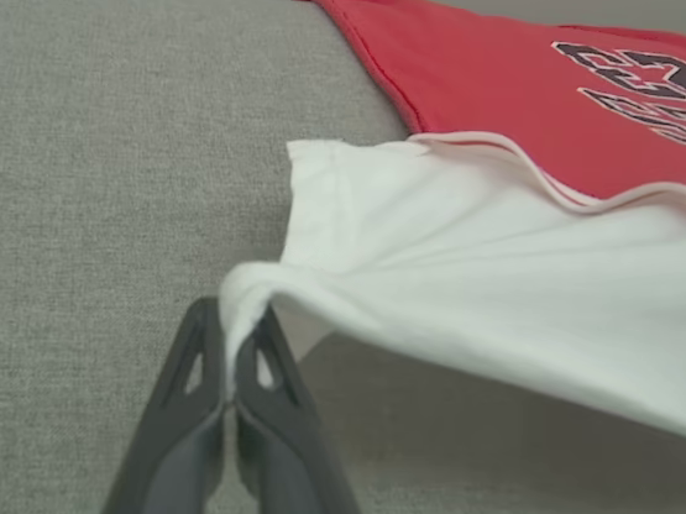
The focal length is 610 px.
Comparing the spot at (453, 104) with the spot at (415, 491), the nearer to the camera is the spot at (415, 491).
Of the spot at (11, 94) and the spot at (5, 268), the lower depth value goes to the spot at (5, 268).
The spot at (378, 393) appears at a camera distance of 0.182 meters.
